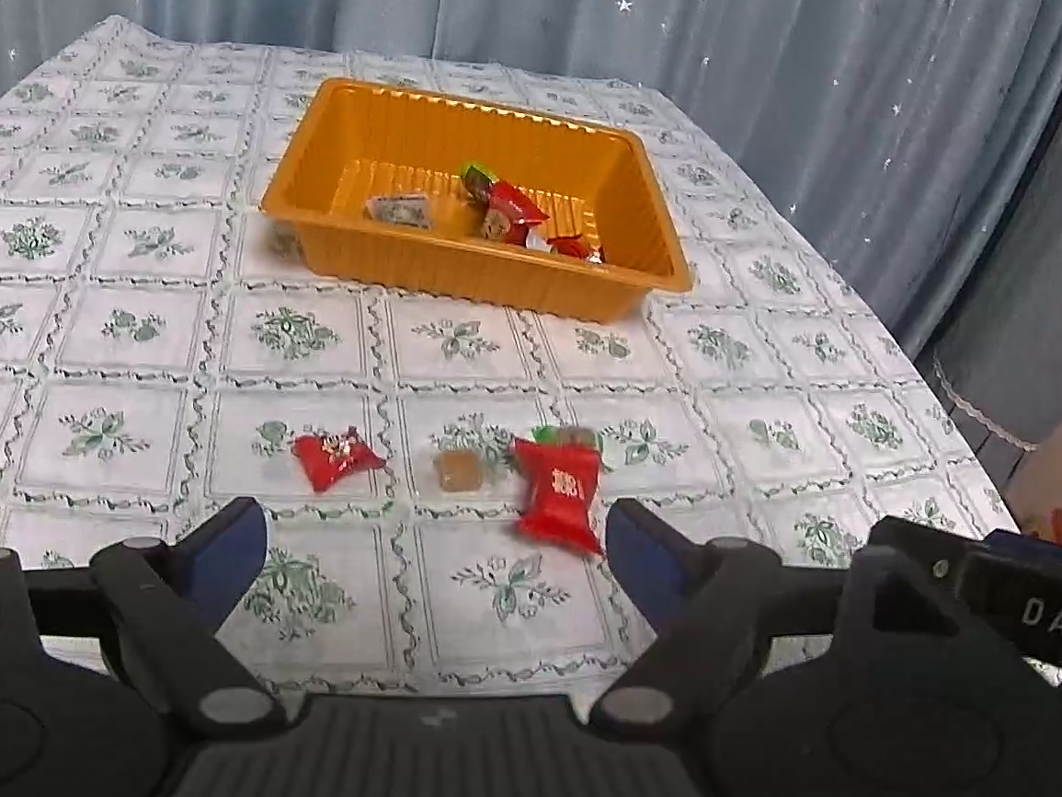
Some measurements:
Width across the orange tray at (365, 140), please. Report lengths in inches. roughly 10.8 in
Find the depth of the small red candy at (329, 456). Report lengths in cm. roughly 33.0 cm
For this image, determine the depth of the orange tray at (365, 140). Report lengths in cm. roughly 56.0 cm
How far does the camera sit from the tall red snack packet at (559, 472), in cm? roughly 32.8 cm
